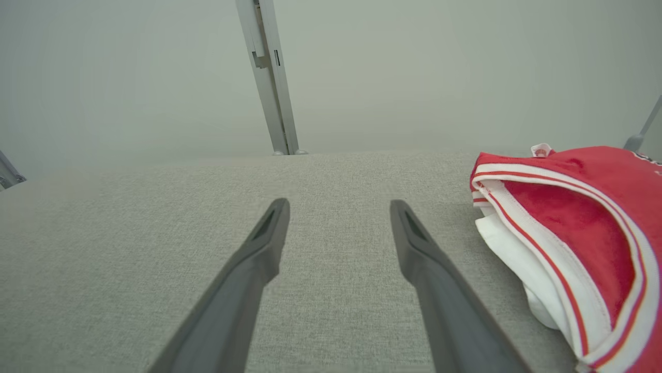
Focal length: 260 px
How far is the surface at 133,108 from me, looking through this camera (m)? Approx. 0.70 m.
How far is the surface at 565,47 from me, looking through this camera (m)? Approx. 0.56 m.
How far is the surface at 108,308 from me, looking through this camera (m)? Approx. 0.21 m.
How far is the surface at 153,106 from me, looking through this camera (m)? Approx. 0.70 m.
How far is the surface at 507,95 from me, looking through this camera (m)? Approx. 0.62 m.
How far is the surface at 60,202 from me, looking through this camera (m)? Approx. 0.37 m.
